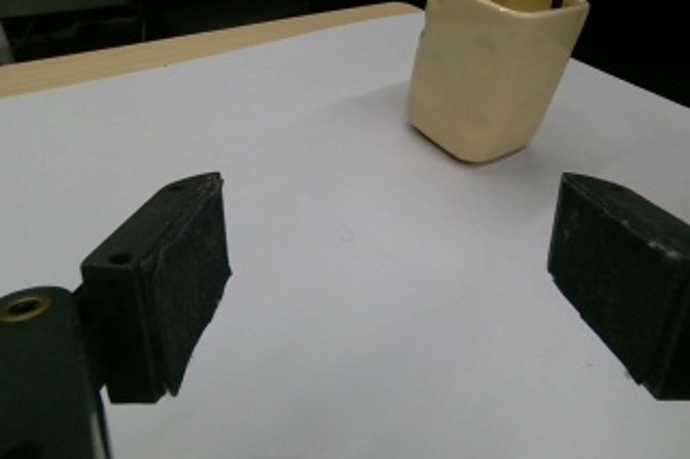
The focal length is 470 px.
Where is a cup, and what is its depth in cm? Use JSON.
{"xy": [490, 63], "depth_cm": 28.8}
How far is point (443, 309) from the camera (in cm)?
24.0
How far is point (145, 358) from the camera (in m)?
0.07
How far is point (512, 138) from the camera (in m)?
0.33
